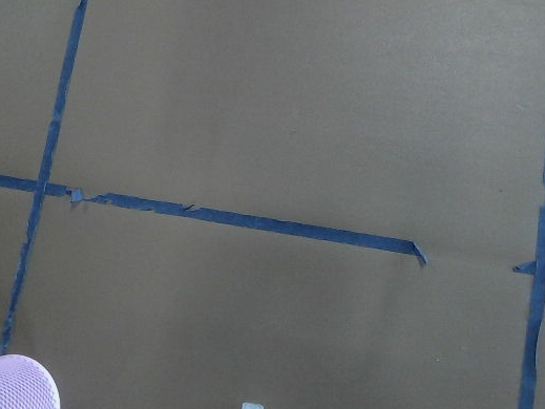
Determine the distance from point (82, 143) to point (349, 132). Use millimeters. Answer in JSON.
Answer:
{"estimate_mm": 223}
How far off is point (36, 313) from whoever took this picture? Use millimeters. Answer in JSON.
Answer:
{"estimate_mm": 401}
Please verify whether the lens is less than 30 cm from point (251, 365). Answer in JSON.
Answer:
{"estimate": false}
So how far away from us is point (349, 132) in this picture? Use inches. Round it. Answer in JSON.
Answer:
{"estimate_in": 15}
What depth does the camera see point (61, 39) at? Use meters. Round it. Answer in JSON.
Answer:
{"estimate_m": 0.42}
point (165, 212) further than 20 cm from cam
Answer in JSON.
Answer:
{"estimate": true}
